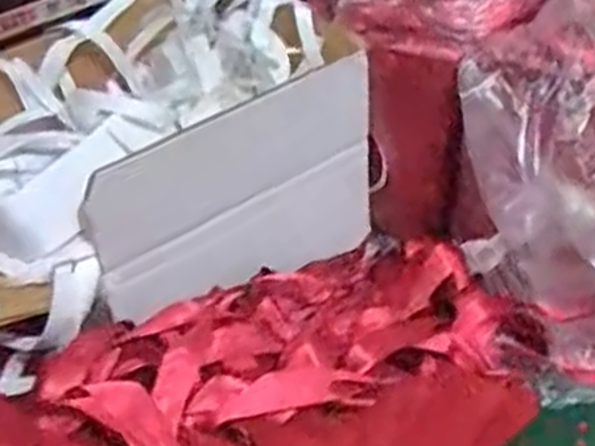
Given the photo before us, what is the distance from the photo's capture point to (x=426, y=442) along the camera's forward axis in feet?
1.561

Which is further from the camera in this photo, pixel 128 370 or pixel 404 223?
pixel 404 223

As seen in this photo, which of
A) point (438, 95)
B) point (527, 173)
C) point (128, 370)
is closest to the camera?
point (128, 370)

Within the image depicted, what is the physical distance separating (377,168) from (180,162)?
0.176 metres

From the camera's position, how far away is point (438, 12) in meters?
0.557

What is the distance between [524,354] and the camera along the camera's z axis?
54.1cm

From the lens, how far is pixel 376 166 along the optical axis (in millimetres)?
610

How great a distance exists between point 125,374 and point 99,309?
0.059 metres

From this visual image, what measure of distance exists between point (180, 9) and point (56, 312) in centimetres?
21.2

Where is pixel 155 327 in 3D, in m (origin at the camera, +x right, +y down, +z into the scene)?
(-0.075, 0.055, 0.475)

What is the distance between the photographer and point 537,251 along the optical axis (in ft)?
1.728

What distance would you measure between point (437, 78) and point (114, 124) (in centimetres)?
21.0

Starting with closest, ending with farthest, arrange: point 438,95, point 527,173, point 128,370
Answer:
1. point 128,370
2. point 527,173
3. point 438,95

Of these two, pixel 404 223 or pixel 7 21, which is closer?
pixel 7 21

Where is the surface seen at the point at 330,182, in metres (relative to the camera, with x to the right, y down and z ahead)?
(0.021, -0.025, 0.560)

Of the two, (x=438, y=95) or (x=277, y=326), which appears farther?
(x=438, y=95)

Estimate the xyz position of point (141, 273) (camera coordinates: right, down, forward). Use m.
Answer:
(-0.087, 0.028, 0.507)

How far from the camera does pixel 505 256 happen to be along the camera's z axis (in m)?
0.556

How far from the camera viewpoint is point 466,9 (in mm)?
555

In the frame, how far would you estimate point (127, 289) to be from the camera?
506 millimetres

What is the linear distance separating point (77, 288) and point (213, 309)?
7.3 centimetres

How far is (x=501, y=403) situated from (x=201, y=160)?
21.7 centimetres

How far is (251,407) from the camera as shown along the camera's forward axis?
1.405 feet
